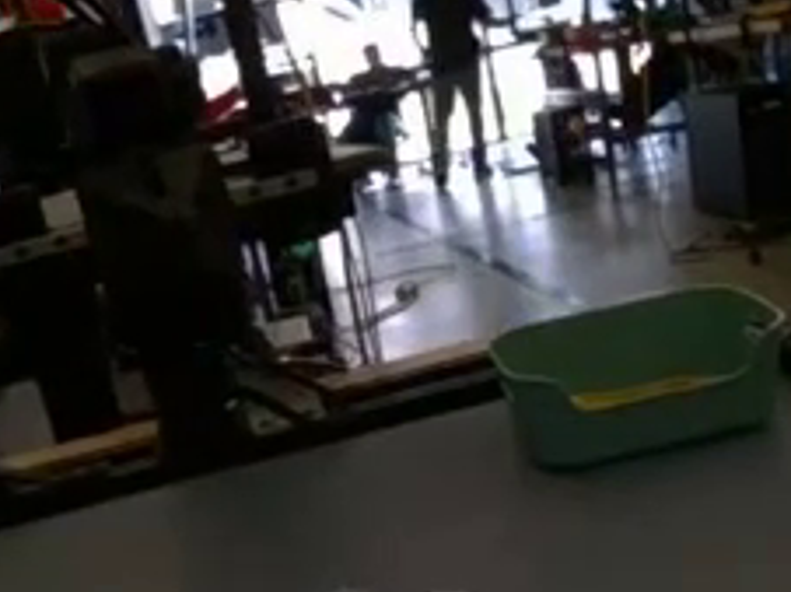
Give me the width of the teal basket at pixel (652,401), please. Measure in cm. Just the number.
15.2
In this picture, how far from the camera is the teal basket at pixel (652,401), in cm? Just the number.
62.2
